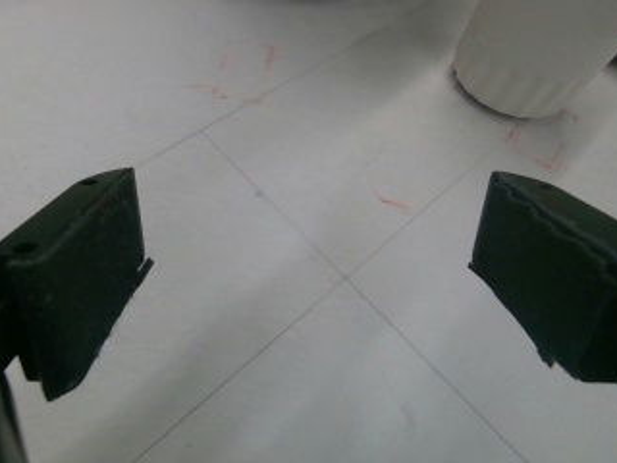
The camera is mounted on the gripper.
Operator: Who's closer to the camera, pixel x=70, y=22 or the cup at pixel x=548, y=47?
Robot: The cup at pixel x=548, y=47
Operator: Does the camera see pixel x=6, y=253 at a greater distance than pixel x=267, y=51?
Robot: No
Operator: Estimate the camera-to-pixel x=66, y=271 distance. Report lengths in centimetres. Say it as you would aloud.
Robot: Seven centimetres
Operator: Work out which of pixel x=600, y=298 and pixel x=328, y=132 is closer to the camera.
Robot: Pixel x=600, y=298
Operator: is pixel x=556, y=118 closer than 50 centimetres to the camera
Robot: Yes
